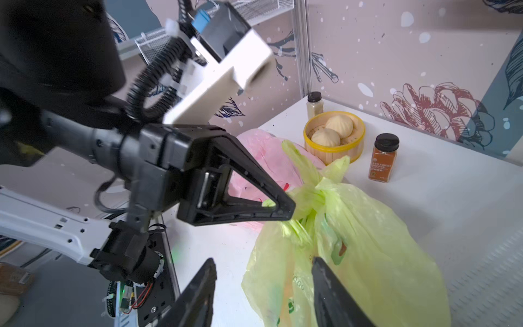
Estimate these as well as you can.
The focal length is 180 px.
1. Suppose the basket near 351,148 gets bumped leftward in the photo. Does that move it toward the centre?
Yes
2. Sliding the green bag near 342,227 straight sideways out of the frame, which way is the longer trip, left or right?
Left
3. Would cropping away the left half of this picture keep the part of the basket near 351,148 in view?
Yes
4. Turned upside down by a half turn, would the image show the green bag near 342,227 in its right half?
No
